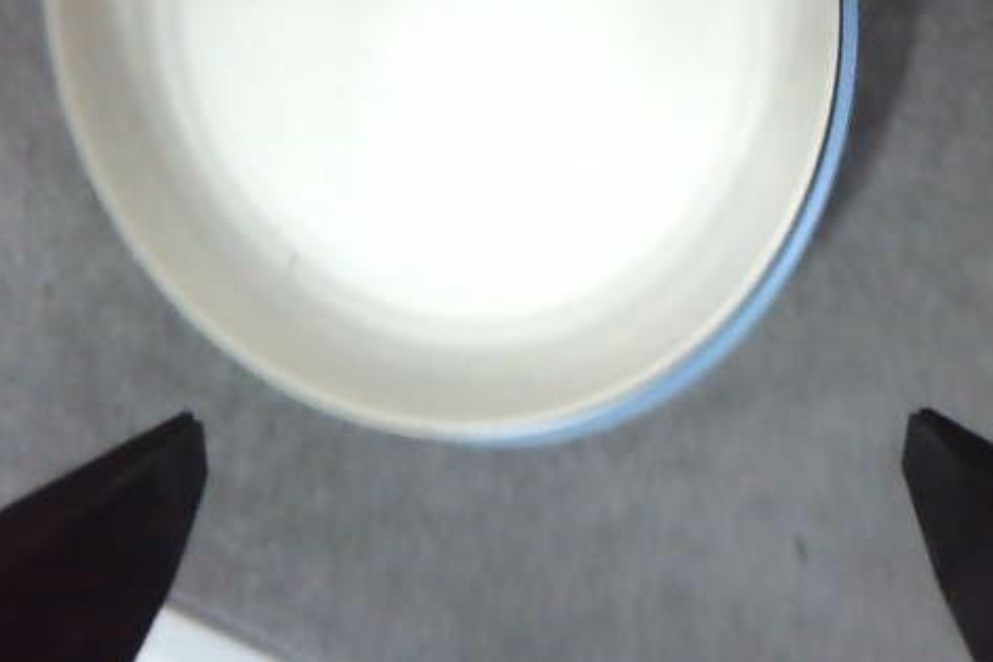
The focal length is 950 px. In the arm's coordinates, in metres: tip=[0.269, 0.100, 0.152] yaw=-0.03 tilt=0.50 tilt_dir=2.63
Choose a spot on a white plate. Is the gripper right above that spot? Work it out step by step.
White plate: pixel (443, 49)
Spot straight below the gripper: (756, 288)
Gap right in the image ≈ -0.091 m
Gap up in the image ≈ 0.054 m
Image right, in the arm's axes = (cos(yaw), sin(yaw)) = (cos(-0.03), sin(-0.03)) = (1.000, -0.030)
Image up, in the arm's axes = (-sin(yaw), cos(yaw)) = (0.030, 1.000)
Move = gap right * image right + gap up * image up = -0.091 * (1.000, -0.030) + 0.054 * (0.030, 1.000) = (-0.089, 0.057) m
Goal = tip + move = (0.269, 0.100) + (-0.089, 0.057) = (0.180, 0.157) m
Length of the move = sqrt((-0.089)^2 + 0.057^2) = 0.106 m
Lined up (within 0.02 m)? 0.106 >= 0.02, so no
